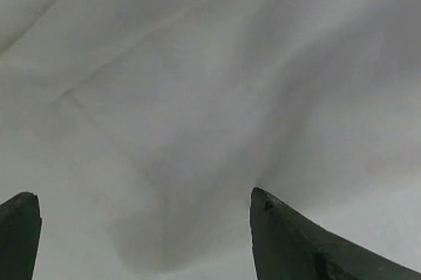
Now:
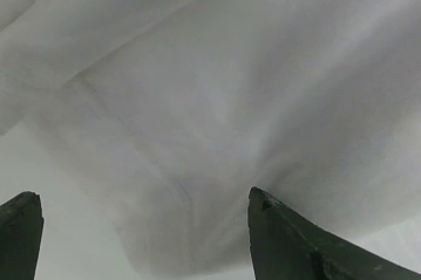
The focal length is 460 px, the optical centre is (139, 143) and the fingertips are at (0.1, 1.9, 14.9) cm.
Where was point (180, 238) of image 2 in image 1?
[165, 235]
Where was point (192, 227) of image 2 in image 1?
[176, 224]
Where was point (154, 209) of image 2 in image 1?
[140, 208]
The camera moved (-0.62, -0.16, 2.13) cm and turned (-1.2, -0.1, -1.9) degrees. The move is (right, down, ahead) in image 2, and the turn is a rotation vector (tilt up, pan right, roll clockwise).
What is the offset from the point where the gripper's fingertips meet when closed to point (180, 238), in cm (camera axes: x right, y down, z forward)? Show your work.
In image 1: (165, 235)
Lens distortion: small
Corrected for the turn = (165, 235) rotated by (1.2, 0.1, 1.9) degrees = (163, 226)
Shift in x = 163 − 180 = -17 px
Pixels from centre = 163 − 139 = 24 px
Depth = (focal length × move right − pixels from centre × move ahead) / shift = (460 × (-0.62) − 24 × 2.13) / (-17) = (-285.2 − 51.12) / (-17) = -336.32 / (-17) = 19.8 cm
Right of the camera = (x − centre x) × depth / focal length = (180 − 139) × 19.8 / 460 = 1.8 cm
Down from the camera = (y − centre y) × depth / focal length = (238 − 143) × 19.8 / 460 = 4.1 cm
From the fingertips = (right, down, depth) − fingertips = (1.8, 4.1, 19.8) − (0.1, 1.9, 14.9) = (1.7, 2.2, 4.9) cm
Between the fingers? no
